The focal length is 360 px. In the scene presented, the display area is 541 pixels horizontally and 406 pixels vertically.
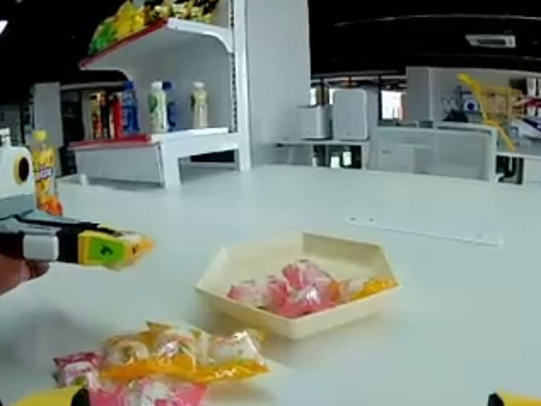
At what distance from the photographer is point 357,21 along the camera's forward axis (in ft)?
16.013

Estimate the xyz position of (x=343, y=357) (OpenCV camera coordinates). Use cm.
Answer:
(5.9, 12.5, 26.9)

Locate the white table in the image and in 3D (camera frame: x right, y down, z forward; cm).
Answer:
(442, 379), at (12.9, 13.2, 22.4)

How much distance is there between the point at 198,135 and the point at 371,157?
0.610m

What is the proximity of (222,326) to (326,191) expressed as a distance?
62.0 cm

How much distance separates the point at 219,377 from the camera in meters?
0.232

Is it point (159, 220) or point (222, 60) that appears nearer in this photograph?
point (159, 220)

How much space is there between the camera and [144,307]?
36.5cm

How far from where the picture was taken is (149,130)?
124.9cm

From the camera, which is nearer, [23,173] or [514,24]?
[23,173]

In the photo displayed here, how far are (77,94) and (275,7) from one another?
15.896 ft

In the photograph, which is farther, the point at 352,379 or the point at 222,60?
the point at 222,60

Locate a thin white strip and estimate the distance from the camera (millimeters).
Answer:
(425,229), 565 millimeters

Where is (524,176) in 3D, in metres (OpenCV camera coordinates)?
(1.609, -0.194, 1.875)

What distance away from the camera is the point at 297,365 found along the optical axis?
263mm

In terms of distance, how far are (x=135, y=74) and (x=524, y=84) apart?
6.943 meters

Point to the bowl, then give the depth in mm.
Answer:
(238, 268), 429 mm

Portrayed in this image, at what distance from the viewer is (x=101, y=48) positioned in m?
1.286

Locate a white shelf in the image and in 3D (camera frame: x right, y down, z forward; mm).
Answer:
(173, 137), at (-299, -204, 1069)

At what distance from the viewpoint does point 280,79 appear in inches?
128.86

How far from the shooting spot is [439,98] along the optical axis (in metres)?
5.925
